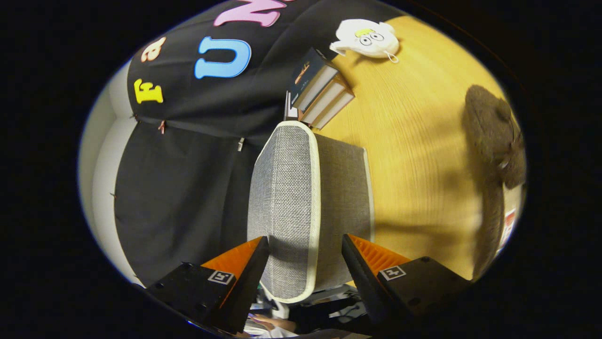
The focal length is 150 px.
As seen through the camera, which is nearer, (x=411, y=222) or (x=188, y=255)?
(x=411, y=222)

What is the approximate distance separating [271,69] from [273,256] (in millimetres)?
825

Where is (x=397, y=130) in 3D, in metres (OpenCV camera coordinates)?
(0.159, -0.090, 0.224)

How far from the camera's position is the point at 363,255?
100 millimetres

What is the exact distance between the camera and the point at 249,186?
1.020 metres

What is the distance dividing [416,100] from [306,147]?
217 millimetres

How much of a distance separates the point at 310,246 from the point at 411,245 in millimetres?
158

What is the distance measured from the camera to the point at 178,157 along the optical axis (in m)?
0.858

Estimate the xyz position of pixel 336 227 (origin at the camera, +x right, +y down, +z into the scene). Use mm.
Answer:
(41, 78, 191)

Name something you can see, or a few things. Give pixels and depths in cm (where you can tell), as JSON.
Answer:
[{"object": "brown plush", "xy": [496, 134]}, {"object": "wooden worktop", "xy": [423, 156], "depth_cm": 17.6}, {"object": "white plush toy", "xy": [367, 38]}, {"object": "grey fabric storage box", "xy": [301, 202], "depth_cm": 15.5}]

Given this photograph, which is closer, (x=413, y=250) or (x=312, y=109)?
(x=413, y=250)

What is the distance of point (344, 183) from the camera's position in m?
0.222

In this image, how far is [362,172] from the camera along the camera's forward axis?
257mm

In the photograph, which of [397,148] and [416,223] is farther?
[397,148]

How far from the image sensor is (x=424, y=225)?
0.156 m

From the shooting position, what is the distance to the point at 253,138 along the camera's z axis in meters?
1.096

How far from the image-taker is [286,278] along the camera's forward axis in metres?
0.132

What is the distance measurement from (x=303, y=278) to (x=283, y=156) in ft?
0.524
